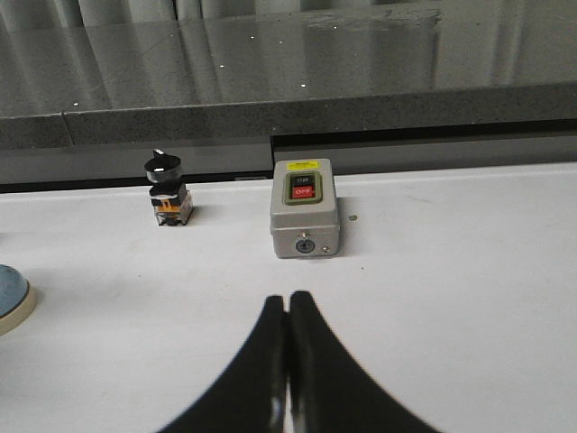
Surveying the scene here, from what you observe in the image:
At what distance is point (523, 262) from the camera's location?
0.369 metres

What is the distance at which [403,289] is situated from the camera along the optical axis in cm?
35.2

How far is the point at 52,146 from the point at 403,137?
396 mm

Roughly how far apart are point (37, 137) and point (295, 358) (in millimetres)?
508

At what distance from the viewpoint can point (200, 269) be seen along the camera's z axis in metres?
0.393

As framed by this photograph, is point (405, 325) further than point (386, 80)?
No

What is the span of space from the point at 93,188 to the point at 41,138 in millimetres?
79

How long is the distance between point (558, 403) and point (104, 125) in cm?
47.1

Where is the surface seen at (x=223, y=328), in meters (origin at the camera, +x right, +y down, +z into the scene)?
(-0.047, 0.091, 0.332)

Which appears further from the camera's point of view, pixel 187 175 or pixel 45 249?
pixel 187 175

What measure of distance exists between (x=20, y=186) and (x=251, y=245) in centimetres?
32.7

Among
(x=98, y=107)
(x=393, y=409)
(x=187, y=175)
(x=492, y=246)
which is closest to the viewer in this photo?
(x=393, y=409)

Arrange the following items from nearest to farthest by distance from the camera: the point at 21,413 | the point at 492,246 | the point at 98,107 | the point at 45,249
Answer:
the point at 21,413 < the point at 492,246 < the point at 45,249 < the point at 98,107

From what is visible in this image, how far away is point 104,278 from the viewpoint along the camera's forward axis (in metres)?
0.393

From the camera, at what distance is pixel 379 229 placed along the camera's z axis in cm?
42.3

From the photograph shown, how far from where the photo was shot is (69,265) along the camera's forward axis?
41.2 cm

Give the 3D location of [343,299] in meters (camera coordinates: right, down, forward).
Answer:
(0.045, 0.073, 0.347)

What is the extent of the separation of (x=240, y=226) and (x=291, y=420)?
0.354 metres

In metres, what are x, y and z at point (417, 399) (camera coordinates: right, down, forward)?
(0.080, 0.117, 0.271)

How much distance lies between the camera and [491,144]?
1.633ft

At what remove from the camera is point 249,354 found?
0.083m

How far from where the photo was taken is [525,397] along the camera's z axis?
266mm

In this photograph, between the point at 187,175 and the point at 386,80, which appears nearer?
the point at 386,80
